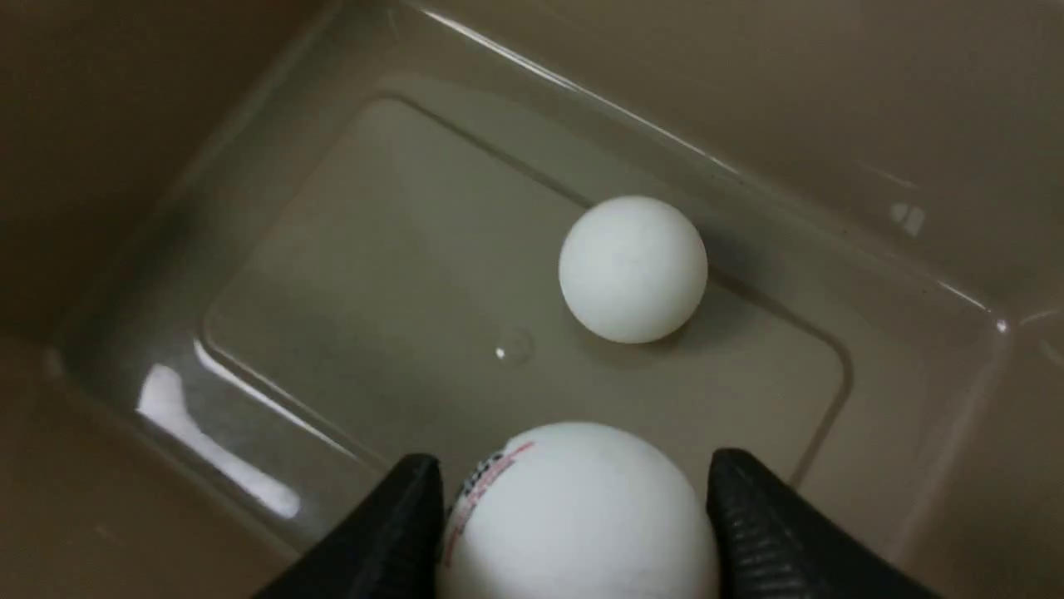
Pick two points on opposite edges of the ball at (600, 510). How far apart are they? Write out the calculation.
Physical span ≈ 3.4 cm
Opposite edges: (451, 510), (703, 510)
Apparent span = 703 − 451 = 252 px
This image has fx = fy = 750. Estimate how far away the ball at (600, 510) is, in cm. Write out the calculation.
Distance = focal length × physical span / apparent span = 750 × 3.4 / 252 = 10.1 cm
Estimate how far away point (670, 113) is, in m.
0.235
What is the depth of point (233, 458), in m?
0.216
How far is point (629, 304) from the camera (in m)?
0.194
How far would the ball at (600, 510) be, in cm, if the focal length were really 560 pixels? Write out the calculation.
Distance = focal length × physical span / apparent span = 560 × 3.4 / 252 = 7.6 cm
